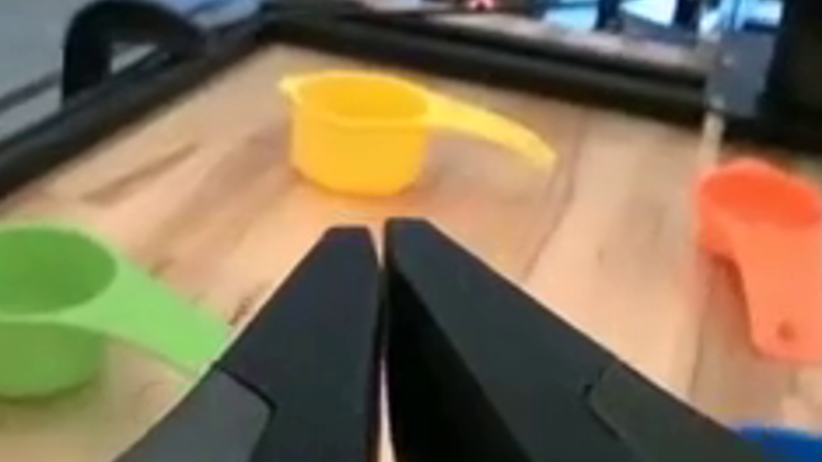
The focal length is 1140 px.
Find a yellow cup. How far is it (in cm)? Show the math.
Pixel: (365, 113)
Endpoints: (292, 133), (536, 133)
Apparent span = 536 - 292 = 244 px
Real span: about 12.9 cm
Distance from the camera = focal length * real span / apparent span = 1140 * 12.9 / 244 = 60.3 cm
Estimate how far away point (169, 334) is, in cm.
39.5
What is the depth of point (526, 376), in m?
0.07
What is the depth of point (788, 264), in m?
0.51
